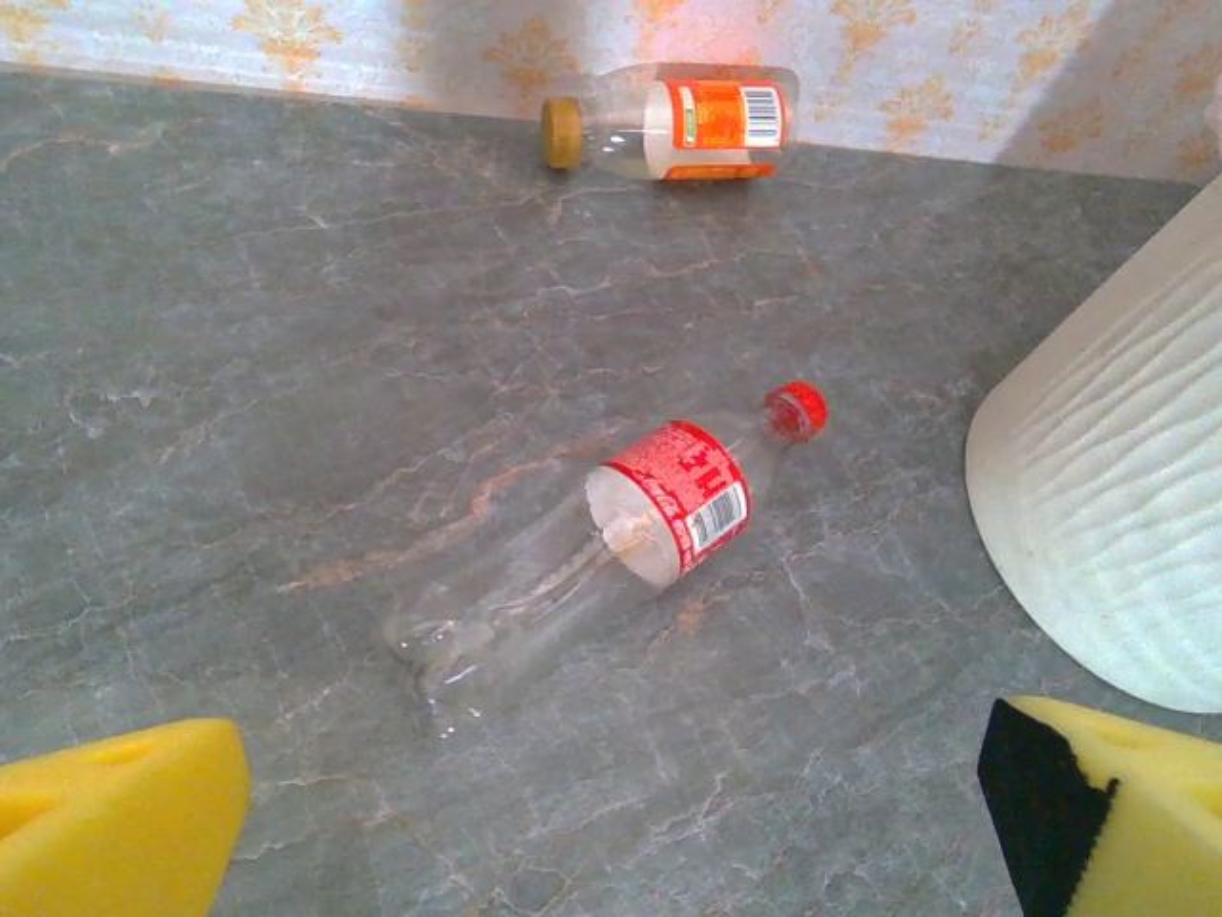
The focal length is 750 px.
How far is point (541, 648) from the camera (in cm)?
33.0
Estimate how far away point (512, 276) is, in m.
0.432
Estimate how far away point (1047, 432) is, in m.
0.380
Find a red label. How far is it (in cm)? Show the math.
Pixel: (680, 467)
Edge pixels: (652, 434), (724, 542)
Size in pixels = sqrt((724 - 652)**2 + (542 - 434)**2) = 130 px
Real size ~ 5.7 cm
Distance = focal length * real size / size in pixels = 750 * 5.7 / 130 = 32.9 cm
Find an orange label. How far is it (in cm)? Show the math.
Pixel: (718, 113)
Edge pixels: (725, 81), (725, 148)
Size in pixels = 148 - 81 = 67 px
Real size ~ 4.2 cm
Distance = focal length * real size / size in pixels = 750 * 4.2 / 67 = 47.0 cm
